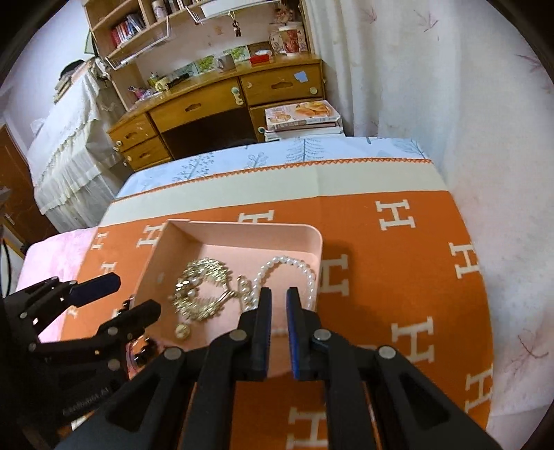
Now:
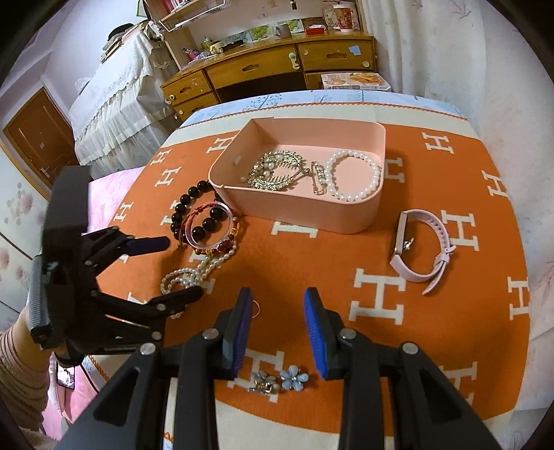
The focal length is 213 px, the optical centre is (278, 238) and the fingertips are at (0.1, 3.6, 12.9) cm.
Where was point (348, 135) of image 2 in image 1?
[279, 234]
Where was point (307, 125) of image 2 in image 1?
[228, 228]
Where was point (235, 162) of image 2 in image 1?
[159, 281]
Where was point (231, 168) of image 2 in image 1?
[156, 289]
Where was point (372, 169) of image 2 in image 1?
[307, 280]
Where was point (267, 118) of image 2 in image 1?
[185, 221]
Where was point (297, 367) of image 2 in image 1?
out of view
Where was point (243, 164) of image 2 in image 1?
[168, 280]
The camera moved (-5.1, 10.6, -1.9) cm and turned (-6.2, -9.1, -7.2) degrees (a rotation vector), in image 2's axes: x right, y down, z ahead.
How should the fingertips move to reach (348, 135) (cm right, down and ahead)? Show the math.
In image 1: (279, 234)
Lens distortion: too large to triangulate
Estimated depth: about 22.7 cm
Right of the camera: about 8.6 cm
Down from the camera: about -12.6 cm
Offset = (right, down, depth) - fingertips = (8.6, -12.6, 22.7) - (0.1, 3.6, 12.9) = (8.5, -16.2, 9.8) cm
Between the fingers? no
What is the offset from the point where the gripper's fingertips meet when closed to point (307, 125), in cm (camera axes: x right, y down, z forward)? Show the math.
In image 1: (228, 228)
Lens distortion: too large to triangulate
Estimated depth: about 23.9 cm
Right of the camera: about 3.8 cm
Down from the camera: about -14.3 cm
Offset = (right, down, depth) - fingertips = (3.8, -14.3, 23.9) - (0.1, 3.6, 12.9) = (3.7, -17.9, 11.0) cm
Between the fingers? no
